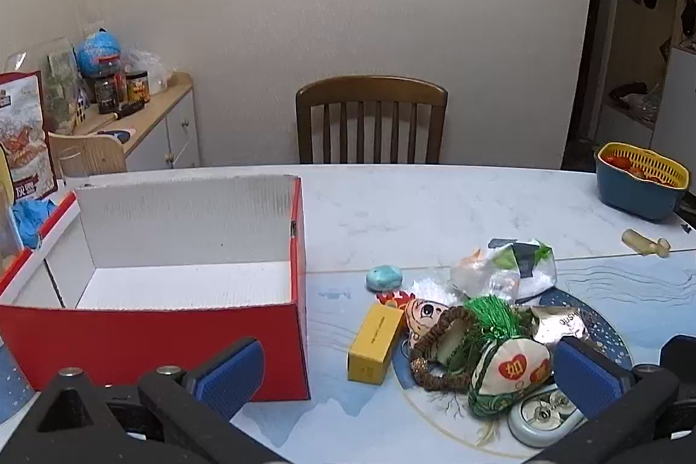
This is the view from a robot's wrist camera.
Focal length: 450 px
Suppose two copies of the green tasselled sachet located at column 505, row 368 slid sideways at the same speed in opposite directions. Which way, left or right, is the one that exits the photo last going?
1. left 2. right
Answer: 1
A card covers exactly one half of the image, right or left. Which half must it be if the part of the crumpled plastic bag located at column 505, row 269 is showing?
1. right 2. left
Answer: 2
